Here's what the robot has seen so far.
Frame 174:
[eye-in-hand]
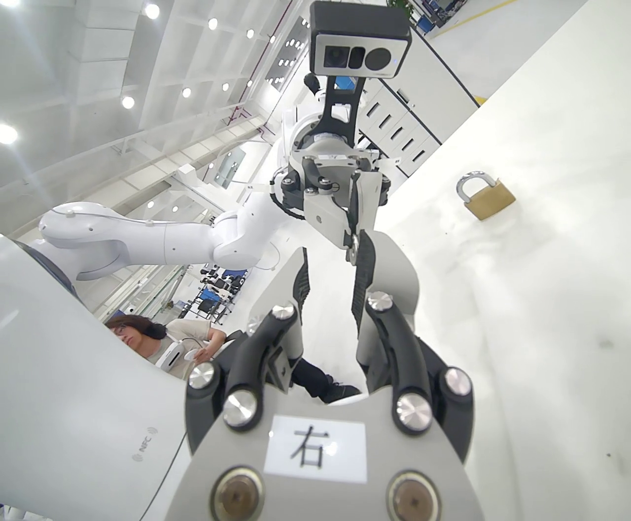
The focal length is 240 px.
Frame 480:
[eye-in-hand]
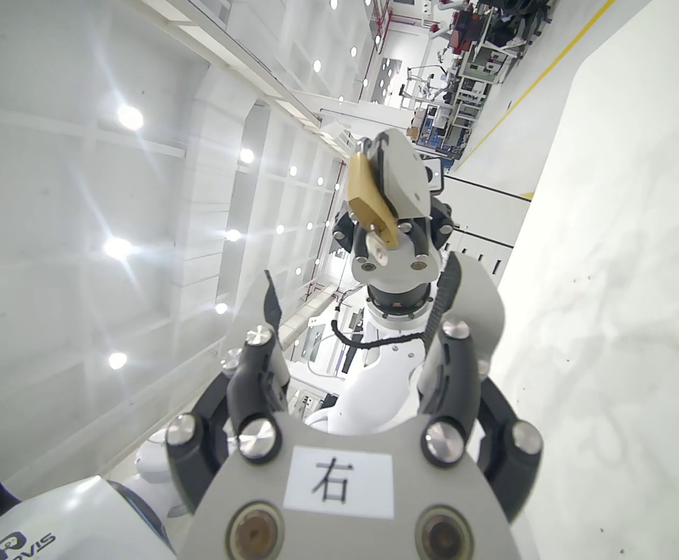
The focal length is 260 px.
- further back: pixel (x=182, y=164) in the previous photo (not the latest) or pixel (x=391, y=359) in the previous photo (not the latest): pixel (x=182, y=164) in the previous photo (not the latest)
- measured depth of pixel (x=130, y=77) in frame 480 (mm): 2311
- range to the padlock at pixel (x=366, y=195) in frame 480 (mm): 119
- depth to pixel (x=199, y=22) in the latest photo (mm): 2193
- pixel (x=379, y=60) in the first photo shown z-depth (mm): 148
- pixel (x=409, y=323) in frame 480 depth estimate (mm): 245
